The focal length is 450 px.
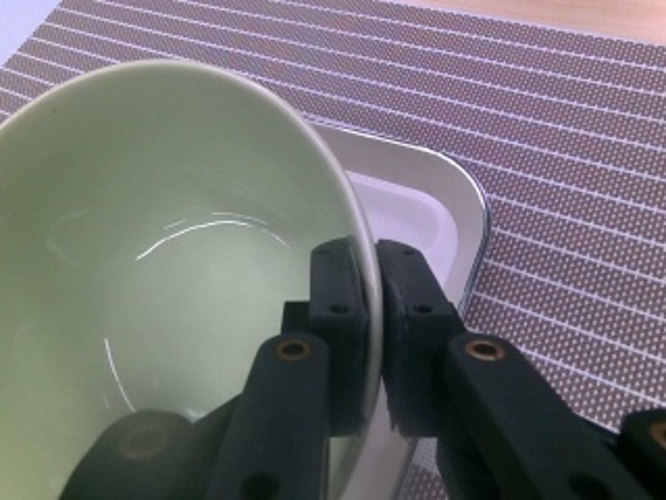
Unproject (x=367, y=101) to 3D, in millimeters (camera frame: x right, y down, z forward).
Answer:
(15, -66, 200)

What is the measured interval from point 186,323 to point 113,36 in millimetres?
187

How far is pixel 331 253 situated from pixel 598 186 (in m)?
0.121

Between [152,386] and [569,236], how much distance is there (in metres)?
0.157

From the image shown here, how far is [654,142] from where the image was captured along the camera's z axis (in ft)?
0.553

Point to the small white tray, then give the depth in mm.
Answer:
[429,205], 170 mm

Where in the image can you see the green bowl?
[123,282]

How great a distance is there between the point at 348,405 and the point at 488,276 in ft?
0.320

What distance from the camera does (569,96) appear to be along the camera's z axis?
0.183m

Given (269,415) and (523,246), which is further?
(523,246)

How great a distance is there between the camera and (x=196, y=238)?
0.537 ft

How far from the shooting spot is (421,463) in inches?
5.44

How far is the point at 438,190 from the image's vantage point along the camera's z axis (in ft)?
0.549

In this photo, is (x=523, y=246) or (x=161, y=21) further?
(x=161, y=21)

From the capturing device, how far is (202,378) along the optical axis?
15.3 cm

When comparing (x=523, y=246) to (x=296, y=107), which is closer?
(x=523, y=246)

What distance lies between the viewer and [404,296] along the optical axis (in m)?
0.082

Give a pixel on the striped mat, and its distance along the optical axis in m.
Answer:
(612, 157), 0.169 m

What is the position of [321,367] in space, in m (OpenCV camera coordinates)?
(-0.002, 0.017, 0.066)

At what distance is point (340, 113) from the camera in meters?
0.200
